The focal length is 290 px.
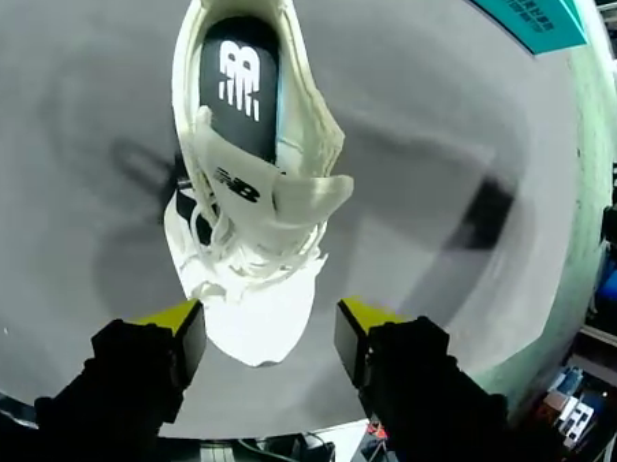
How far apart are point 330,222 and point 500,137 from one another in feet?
0.97

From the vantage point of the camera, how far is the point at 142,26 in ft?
0.56

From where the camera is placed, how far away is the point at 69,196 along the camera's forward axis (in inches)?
7.12

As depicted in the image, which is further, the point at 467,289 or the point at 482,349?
the point at 482,349

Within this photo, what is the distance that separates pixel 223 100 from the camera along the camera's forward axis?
0.589 ft

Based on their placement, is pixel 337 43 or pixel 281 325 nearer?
pixel 281 325

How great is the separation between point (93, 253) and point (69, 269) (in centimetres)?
3.3

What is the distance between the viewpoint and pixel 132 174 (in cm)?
19.8

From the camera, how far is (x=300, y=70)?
0.15 metres

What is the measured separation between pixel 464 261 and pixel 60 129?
1.539ft

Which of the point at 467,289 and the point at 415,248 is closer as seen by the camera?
the point at 415,248

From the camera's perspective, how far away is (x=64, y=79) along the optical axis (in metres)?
0.16

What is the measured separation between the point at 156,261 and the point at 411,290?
10.55 inches

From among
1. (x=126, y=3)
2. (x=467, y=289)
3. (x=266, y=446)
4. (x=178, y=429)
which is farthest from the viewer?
(x=266, y=446)

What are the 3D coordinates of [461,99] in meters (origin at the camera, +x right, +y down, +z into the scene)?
(0.198, -0.156, 0.300)

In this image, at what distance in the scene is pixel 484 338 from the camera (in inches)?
16.26

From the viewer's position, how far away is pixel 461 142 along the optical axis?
0.31m

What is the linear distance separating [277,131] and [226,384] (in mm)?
249

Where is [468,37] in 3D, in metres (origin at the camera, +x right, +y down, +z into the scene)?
(0.237, -0.255, 0.292)

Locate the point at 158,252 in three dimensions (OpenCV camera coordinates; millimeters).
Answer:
(-124, 20, 218)

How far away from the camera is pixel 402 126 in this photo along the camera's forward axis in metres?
0.28

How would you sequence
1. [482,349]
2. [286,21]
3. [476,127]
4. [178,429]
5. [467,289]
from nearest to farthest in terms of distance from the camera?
[286,21] < [178,429] < [476,127] < [467,289] < [482,349]

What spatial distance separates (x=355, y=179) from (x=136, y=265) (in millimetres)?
211
